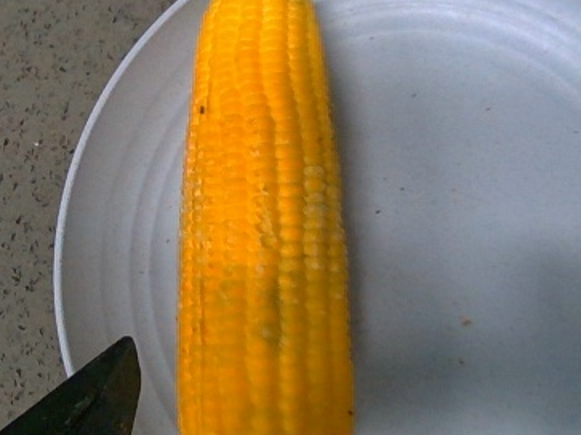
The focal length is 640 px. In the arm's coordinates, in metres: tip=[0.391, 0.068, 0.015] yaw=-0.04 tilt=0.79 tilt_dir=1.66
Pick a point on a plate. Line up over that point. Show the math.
Plate: pixel (568, 186)
Going straight down, the gripper lands at: (401, 368)
Offset right in the picture ≈ 0.055 m
Offset up in the picture ≈ 0.058 m
Picture right, in the arm's axes = (cos(yaw), sin(yaw)) = (cos(-0.04), sin(-0.04)) = (0.999, -0.040)
Picture up, in the arm's axes = (-sin(yaw), cos(yaw)) = (0.040, 0.999)
Move = offset right × picture right + offset up × picture up = 0.055 × (0.999, -0.040) + 0.058 × (0.040, 0.999) = (0.057, 0.056) m
Target = tip + move = (0.391, 0.068) + (0.057, 0.056) = (0.448, 0.124) m
Distance to move = √(0.057² + 0.056²) = 0.080 m
Lined up already (within 0.02 m)? 0.080 ≥ 0.02, so no
